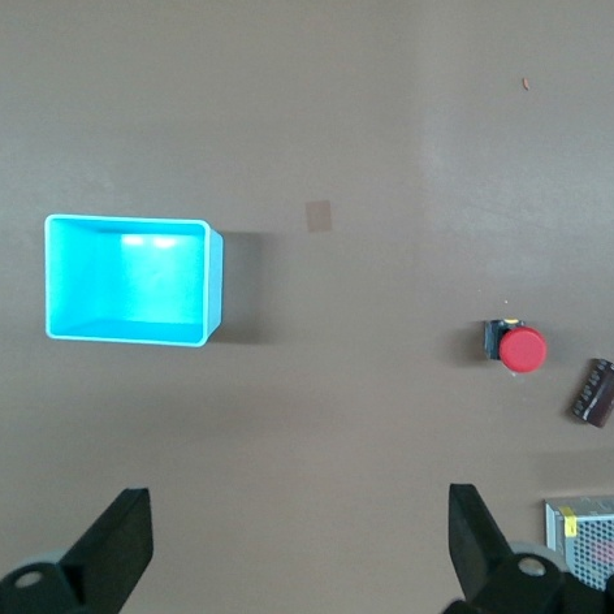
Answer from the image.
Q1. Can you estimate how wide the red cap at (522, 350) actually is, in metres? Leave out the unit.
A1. 0.04

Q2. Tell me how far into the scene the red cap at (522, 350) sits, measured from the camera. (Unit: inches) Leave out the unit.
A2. 16

